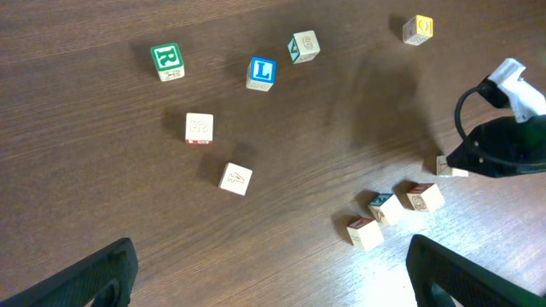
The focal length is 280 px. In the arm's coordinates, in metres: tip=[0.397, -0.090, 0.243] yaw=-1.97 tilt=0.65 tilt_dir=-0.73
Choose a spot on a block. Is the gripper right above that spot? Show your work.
Block: at (165, 52)
Spot straight below the gripper: (222, 211)
Gap right in the image: about -0.073 m
Gap up in the image: about 0.181 m
Image right, in the arm's axes = (cos(yaw), sin(yaw)) = (cos(-1.97), sin(-1.97)) = (-0.389, -0.921)
Image up, in the arm's axes = (-sin(yaw), cos(yaw)) = (0.921, -0.389)
Move = gap right * image right + gap up * image up = -0.073 * (-0.389, -0.921) + 0.181 * (0.921, -0.389) = (0.195, -0.003) m
Target = tip + move = (0.397, -0.090) + (0.195, -0.003) = (0.592, -0.093) m
Distance to move = sqrt(0.195^2 + (-0.003)^2) = 0.195 m
Lined up (within 0.02 m)? 0.195 >= 0.02, so no
